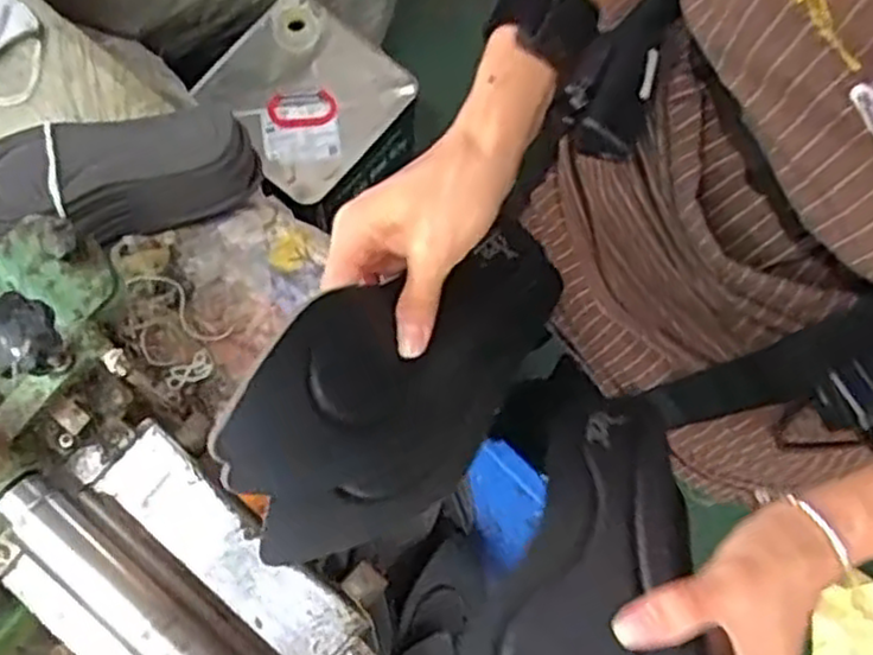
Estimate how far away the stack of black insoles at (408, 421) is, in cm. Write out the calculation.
Endpoints: (211, 453), (561, 280)
Physical size: about 21.0 cm
Apparent size = sqrt((561 - 211)^2 + (453 - 280)^2) = 390 px
Focal length: about 850 px
Depth = focal length * physical size / apparent size = 850 * 21.0 / 390 = 45.8 cm
